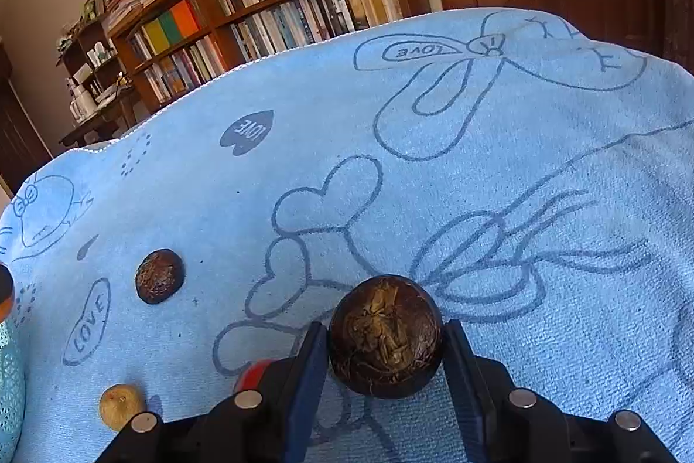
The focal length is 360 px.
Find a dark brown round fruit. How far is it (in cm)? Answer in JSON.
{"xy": [386, 323], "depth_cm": 11.1}
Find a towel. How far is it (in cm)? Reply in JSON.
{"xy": [617, 239], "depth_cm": 14.7}
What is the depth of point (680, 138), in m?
0.17
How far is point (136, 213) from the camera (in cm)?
29.4
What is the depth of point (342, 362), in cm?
11.1
